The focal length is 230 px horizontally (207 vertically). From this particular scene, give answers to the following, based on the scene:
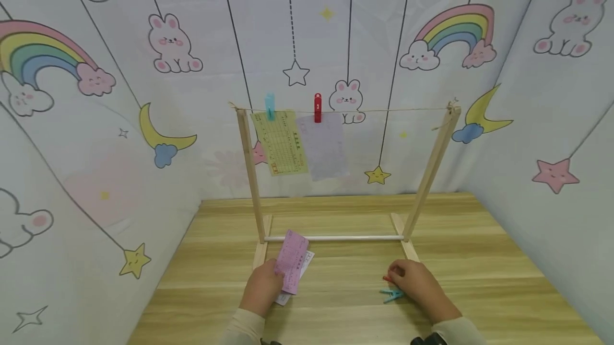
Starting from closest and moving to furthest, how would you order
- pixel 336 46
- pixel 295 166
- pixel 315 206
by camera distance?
pixel 295 166, pixel 336 46, pixel 315 206

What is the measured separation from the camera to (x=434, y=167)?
493 mm

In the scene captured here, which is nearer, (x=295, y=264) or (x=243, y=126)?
(x=243, y=126)

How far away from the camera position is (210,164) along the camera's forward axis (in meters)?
0.804

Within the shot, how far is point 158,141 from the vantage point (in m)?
0.665

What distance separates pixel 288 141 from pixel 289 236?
313mm

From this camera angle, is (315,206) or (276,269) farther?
(315,206)

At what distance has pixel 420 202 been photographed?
565 mm

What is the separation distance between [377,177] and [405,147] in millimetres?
148

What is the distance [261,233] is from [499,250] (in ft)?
2.149

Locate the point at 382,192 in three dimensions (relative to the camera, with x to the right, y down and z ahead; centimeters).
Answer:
(26.1, 8.1, 86.2)

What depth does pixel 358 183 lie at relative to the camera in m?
0.849

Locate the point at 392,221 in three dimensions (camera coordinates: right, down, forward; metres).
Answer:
(0.261, 0.177, 0.753)

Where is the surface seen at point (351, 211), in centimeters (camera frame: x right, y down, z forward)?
(14.1, 15.0, 81.3)

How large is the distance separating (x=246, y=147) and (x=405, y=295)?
1.749 ft

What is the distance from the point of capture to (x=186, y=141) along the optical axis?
73.3 cm

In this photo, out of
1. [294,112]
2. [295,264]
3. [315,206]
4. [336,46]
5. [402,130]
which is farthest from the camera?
[315,206]

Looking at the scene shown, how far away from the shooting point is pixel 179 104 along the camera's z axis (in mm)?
662

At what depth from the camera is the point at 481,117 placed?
0.691 meters

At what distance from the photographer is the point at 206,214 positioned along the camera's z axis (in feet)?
2.715

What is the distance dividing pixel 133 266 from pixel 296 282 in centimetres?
38.6

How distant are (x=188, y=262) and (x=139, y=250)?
0.149 m

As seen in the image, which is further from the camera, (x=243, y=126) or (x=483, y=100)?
(x=483, y=100)
